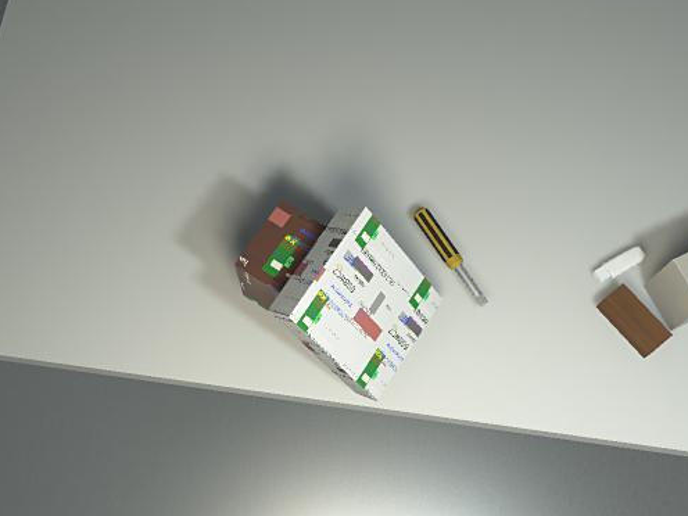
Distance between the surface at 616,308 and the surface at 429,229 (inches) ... 7.7 inches
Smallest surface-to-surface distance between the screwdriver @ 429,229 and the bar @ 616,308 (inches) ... 4.2 inches
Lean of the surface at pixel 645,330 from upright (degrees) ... 90 degrees
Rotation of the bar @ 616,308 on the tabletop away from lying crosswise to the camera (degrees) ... 51 degrees
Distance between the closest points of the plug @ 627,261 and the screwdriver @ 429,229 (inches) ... 4.4 inches
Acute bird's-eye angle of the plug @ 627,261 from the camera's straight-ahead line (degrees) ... 56 degrees
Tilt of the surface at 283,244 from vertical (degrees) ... 90 degrees
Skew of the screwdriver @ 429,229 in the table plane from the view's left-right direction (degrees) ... 58 degrees
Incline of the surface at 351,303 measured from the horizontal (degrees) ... 47 degrees
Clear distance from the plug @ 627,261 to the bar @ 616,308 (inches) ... 0.4 inches
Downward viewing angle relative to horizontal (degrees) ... 69 degrees
